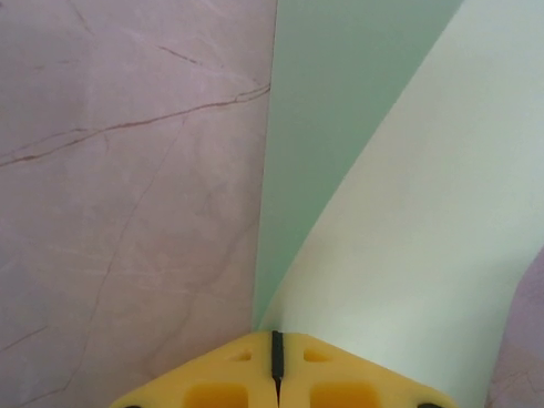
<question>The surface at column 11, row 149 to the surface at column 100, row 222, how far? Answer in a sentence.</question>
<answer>The segment joining the surface at column 11, row 149 and the surface at column 100, row 222 has a length of 1.7 centimetres.</answer>
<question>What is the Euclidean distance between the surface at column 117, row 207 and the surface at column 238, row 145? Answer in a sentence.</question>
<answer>In the real scene, the surface at column 117, row 207 and the surface at column 238, row 145 are separated by 2.4 centimetres, point to point.</answer>
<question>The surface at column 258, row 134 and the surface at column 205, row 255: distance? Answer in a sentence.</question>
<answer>A straight line from the surface at column 258, row 134 to the surface at column 205, row 255 would be 2.5 centimetres long.</answer>
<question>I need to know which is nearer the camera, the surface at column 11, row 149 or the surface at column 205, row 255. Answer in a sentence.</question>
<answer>Between the surface at column 11, row 149 and the surface at column 205, row 255, the one more in the foreground is the surface at column 11, row 149.</answer>
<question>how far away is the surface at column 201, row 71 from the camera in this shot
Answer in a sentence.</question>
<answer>The picture puts the surface at column 201, row 71 at a depth of 7.5 centimetres.</answer>
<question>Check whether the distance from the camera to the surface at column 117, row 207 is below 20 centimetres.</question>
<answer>Yes.</answer>
